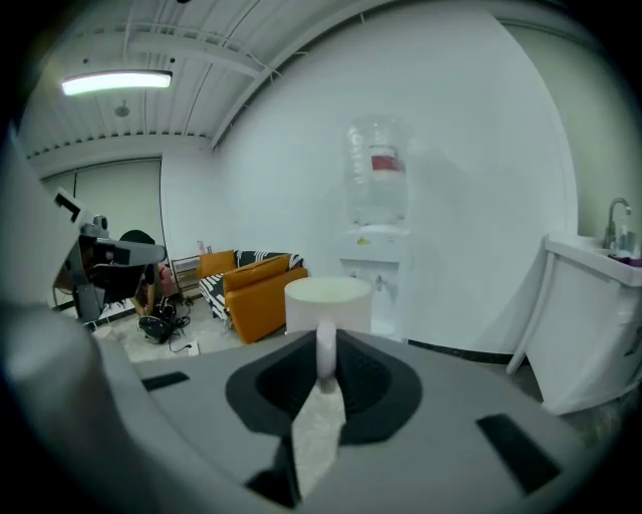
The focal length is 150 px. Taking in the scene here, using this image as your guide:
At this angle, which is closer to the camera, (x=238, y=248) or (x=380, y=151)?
(x=380, y=151)

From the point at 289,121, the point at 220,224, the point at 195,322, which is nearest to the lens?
the point at 289,121

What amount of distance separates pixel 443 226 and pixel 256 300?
1.197 m

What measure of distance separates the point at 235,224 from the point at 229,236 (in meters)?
0.434

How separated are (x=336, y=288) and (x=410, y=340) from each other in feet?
3.495

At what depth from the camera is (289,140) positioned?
3.835ft

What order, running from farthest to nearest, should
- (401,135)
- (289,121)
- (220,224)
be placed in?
(220,224), (289,121), (401,135)

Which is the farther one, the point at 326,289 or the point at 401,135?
the point at 401,135

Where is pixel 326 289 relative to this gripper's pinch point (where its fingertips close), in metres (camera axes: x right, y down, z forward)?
(0.009, -0.024, 0.019)

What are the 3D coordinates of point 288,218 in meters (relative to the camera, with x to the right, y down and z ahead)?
(-0.332, -0.340, 1.359)

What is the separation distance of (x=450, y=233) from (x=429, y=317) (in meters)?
0.496

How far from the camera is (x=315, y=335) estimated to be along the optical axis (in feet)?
0.321

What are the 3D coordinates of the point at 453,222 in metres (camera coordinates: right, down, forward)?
(0.635, -0.161, 0.601)

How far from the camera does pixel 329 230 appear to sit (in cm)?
109.2

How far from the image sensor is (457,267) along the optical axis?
62.3 cm

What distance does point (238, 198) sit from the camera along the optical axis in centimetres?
201.2

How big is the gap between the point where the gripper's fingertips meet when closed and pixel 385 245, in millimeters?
450

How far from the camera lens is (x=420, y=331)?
31.39 inches

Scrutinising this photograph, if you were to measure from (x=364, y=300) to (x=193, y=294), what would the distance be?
9.785ft

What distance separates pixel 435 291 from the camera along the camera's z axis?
71.3cm

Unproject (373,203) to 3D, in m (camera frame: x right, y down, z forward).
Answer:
(0.192, -0.202, 0.558)

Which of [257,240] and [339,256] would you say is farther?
[257,240]

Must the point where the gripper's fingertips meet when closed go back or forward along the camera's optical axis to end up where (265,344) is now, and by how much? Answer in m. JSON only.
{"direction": "back", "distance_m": 0.027}

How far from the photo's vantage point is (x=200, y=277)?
186.4 cm

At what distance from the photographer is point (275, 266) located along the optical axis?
1114 millimetres

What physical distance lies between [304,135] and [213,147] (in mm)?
2813

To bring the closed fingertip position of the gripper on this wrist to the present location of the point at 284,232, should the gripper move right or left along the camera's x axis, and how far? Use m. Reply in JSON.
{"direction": "left", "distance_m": 0.380}
